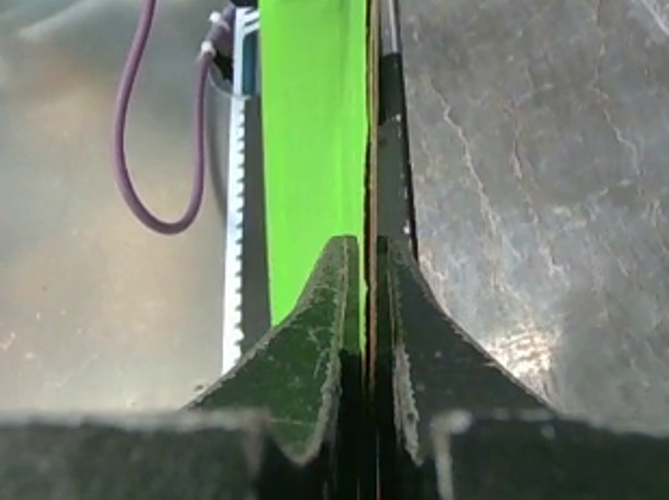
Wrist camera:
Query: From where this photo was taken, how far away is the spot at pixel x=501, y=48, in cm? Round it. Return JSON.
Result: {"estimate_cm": 50}
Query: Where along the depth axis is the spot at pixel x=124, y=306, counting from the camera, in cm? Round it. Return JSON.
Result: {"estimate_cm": 57}
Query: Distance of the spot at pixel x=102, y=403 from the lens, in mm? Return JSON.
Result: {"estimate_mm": 556}
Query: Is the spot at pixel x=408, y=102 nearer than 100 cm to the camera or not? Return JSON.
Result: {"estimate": true}
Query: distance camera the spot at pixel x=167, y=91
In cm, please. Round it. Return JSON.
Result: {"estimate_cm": 63}
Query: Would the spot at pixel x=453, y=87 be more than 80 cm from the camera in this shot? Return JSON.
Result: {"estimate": false}
